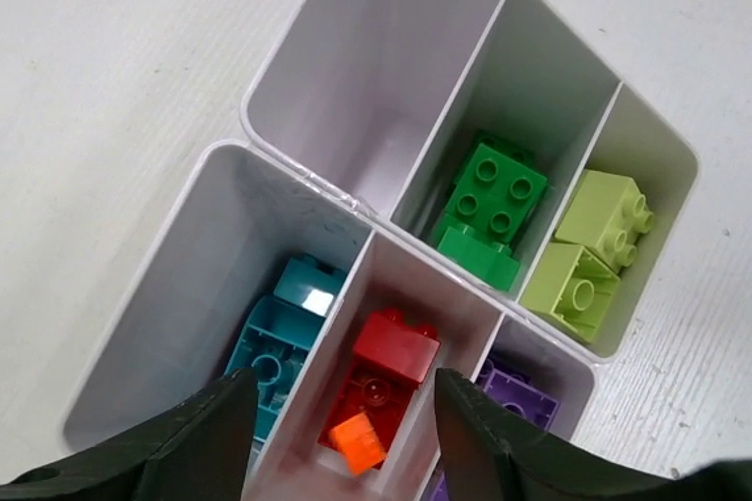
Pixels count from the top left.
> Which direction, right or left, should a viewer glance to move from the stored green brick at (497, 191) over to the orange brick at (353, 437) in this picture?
Left.
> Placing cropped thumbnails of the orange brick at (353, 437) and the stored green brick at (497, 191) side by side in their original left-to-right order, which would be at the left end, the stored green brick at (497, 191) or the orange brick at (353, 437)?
The orange brick.
